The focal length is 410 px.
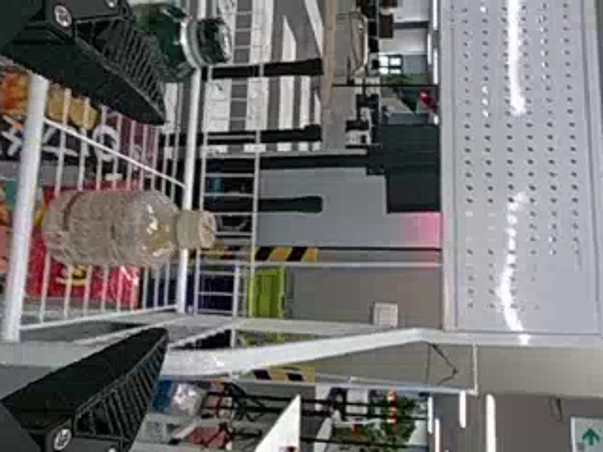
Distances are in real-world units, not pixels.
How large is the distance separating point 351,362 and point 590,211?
69.65 inches

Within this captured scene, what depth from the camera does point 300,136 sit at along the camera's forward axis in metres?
1.786

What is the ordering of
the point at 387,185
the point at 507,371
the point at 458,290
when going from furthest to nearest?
the point at 507,371, the point at 387,185, the point at 458,290

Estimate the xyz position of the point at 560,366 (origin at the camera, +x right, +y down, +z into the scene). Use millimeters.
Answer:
(1233, 669, 1858)

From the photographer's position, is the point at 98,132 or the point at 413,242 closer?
the point at 98,132

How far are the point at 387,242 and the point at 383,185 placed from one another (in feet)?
1.002

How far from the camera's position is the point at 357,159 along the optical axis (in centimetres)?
144.3

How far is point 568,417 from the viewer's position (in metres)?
2.396

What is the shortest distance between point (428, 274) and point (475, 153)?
64.23 inches

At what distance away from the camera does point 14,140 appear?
0.548 metres

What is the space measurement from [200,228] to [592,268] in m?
0.433

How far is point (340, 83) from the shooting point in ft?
22.584

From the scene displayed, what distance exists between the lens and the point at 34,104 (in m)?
0.326

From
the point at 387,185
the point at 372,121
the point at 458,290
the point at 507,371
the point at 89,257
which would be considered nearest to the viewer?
the point at 89,257

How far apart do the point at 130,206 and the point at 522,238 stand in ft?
1.382

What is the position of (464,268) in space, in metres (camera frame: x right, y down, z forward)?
(0.196, 0.051, 0.478)

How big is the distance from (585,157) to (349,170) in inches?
70.06

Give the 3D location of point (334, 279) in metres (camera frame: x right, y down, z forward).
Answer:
(0.177, 0.282, 2.152)

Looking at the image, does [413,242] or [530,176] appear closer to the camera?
[530,176]

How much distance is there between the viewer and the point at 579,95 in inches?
18.86

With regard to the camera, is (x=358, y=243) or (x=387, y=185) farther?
(x=358, y=243)

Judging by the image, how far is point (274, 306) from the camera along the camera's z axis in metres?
1.862

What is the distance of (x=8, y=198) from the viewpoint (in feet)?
1.771
